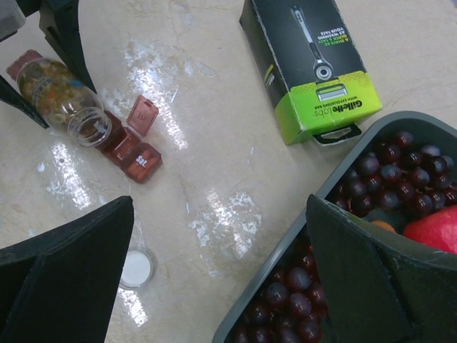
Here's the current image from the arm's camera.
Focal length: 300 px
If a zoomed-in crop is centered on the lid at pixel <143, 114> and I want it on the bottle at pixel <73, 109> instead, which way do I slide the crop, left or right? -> left
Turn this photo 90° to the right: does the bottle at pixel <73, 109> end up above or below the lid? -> above
